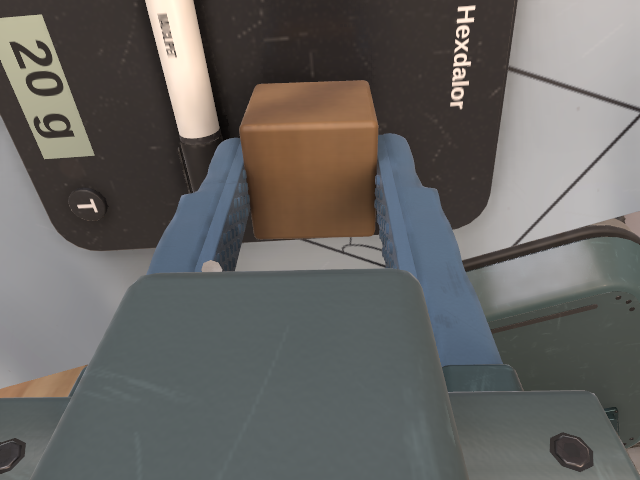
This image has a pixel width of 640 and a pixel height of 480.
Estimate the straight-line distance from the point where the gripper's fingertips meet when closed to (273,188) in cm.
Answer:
2.4

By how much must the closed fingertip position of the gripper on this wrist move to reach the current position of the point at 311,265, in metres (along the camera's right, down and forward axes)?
(-0.003, 0.043, 0.117)

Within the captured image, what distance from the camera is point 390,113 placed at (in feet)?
0.694

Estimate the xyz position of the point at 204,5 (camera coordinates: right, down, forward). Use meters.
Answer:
(-0.044, -0.090, 0.187)

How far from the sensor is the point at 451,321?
0.289 ft

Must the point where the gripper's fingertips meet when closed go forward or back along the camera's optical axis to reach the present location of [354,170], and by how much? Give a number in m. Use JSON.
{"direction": "back", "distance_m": 0.021}

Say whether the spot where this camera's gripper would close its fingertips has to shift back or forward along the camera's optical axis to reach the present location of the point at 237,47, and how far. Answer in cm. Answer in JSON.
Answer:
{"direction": "forward", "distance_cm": 3.0}

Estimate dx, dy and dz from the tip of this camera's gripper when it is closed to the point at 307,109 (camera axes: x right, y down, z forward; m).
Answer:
(-0.001, -0.012, -0.020)

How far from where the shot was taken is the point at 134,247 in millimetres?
254

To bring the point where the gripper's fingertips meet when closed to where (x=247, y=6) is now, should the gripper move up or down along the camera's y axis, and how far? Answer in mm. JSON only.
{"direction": "up", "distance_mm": 62}

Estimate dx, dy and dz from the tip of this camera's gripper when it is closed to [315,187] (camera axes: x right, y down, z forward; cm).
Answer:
(0.1, 1.2, -1.8)

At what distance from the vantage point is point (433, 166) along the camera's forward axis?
226mm

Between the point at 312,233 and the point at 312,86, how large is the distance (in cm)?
5.0

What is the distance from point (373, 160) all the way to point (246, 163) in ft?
0.123

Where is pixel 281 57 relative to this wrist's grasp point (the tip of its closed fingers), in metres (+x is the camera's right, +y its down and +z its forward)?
(-0.013, -0.047, 0.032)

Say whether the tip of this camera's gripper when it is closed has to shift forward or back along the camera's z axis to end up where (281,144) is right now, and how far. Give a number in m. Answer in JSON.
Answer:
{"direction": "back", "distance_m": 0.026}

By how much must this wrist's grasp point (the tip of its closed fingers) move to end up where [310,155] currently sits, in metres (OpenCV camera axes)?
(0.000, 0.003, -0.024)

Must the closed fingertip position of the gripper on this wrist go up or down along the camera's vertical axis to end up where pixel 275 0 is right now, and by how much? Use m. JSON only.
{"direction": "up", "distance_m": 0.064}

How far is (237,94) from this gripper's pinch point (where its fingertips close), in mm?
62

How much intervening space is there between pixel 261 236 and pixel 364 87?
0.060 m
